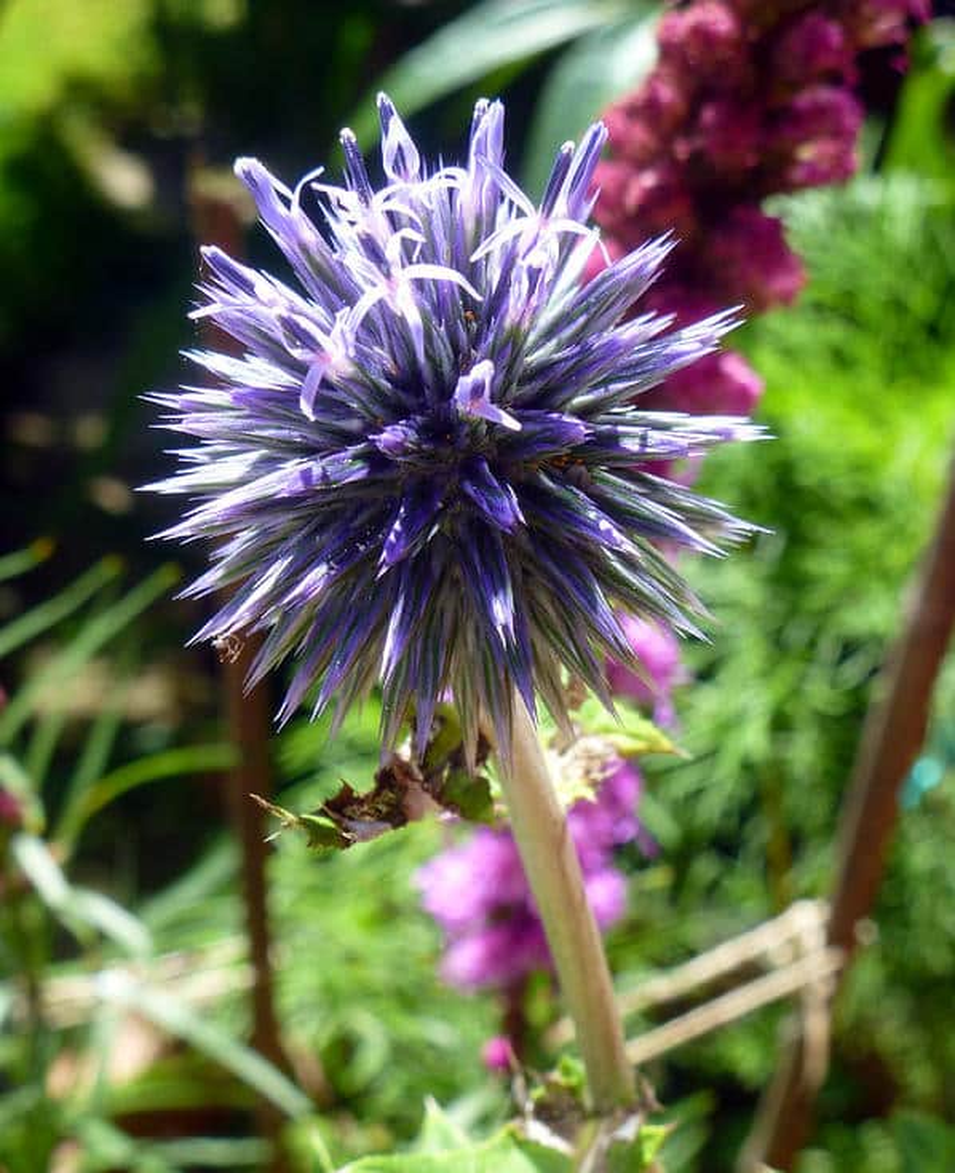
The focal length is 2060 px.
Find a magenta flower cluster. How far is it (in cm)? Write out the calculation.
Pixel: (505, 896)
Endpoints: (441, 966), (641, 787)
Apparent span = √((641 - 441)² + (966 - 787)²) = 268 px
Actual span ≈ 2.7 cm
Distance from the camera = focal length × actual span / apparent span = 2060 × 2.7 / 268 = 20.8 cm
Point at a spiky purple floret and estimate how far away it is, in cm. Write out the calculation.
Pixel: (438, 436)
Endpoints: (385, 101), (471, 738)
Apparent span = √((471 - 385)² + (738 - 101)²) = 643 px
Actual span ≈ 4.3 cm
Distance from the camera = focal length × actual span / apparent span = 2060 × 4.3 / 643 = 13.8 cm
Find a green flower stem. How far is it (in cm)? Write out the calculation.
Pixel: (567, 915)
Endpoints: (516, 698), (618, 1106)
Apparent span = √((618 - 516)² + (1106 - 698)²) = 421 px
Actual span ≈ 2.8 cm
Distance from the camera = focal length × actual span / apparent span = 2060 × 2.8 / 421 = 13.7 cm
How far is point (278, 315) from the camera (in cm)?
13.5
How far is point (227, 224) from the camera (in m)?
0.19
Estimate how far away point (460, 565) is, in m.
0.14
